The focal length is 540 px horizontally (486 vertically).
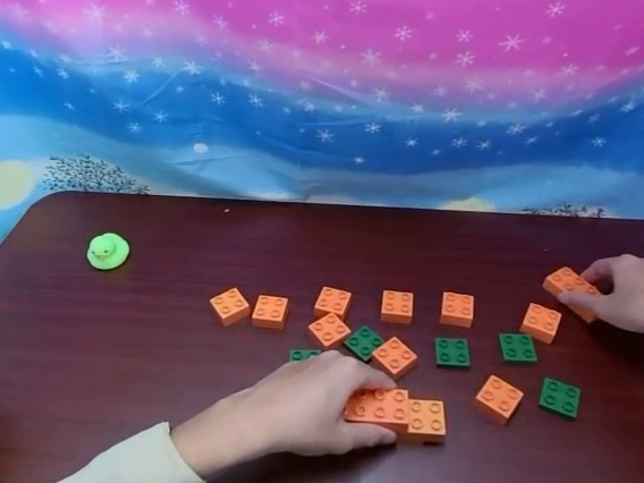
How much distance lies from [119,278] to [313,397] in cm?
32.5

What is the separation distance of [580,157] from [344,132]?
292 millimetres

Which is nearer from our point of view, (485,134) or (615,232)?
(485,134)

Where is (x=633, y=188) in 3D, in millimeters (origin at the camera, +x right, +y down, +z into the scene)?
(387, -73, 669)

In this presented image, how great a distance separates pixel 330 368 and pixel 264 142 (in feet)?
1.007

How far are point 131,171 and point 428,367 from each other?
45.6 centimetres

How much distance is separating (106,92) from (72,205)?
24.7 centimetres

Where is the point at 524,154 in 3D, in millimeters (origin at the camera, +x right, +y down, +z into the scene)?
(235, -113, 622)

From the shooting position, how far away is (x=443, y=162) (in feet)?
2.019

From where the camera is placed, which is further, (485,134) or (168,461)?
(485,134)

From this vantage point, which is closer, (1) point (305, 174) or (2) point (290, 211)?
(1) point (305, 174)

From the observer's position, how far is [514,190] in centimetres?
68.3

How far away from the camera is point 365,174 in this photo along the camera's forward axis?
0.646m

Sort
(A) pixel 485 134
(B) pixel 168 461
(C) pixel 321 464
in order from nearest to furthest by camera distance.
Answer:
(B) pixel 168 461 → (C) pixel 321 464 → (A) pixel 485 134

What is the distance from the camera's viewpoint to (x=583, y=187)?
2.222 feet

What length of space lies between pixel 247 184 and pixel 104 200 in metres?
0.219

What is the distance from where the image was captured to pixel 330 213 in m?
0.725

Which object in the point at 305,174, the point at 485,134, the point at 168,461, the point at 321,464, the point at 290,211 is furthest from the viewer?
the point at 290,211

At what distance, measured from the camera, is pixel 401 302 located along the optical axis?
585 mm

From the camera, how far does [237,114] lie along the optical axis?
608 millimetres

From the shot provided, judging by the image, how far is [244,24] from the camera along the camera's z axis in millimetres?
483

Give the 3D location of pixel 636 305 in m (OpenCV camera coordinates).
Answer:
(0.282, 0.062, 0.496)

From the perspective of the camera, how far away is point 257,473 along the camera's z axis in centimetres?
49.3
